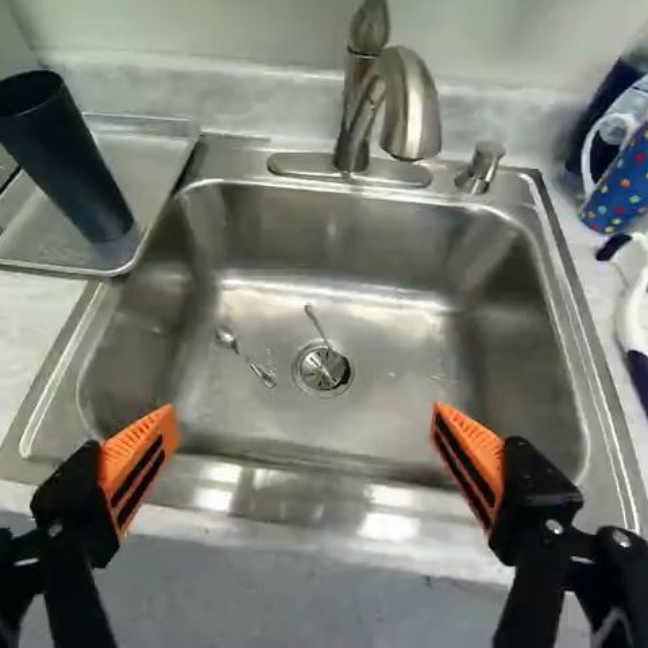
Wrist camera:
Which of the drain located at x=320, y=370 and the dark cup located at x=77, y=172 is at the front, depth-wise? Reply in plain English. Going with the dark cup.
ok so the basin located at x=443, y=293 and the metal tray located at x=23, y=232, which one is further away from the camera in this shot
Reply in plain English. The farther one is the basin.
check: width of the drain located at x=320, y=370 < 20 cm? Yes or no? Yes
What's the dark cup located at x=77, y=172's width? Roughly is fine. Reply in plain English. I'd say 8 cm.
